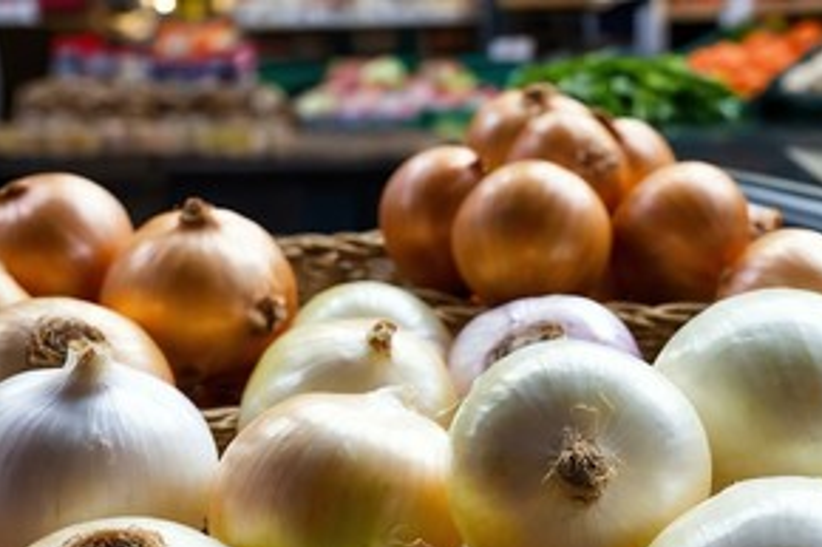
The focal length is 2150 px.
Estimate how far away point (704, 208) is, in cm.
97.0
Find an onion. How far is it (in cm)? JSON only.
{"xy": [800, 392], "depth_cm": 70.1}
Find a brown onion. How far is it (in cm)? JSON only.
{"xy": [205, 290], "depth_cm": 91.3}
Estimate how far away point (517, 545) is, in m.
0.671
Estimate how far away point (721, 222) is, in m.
0.972
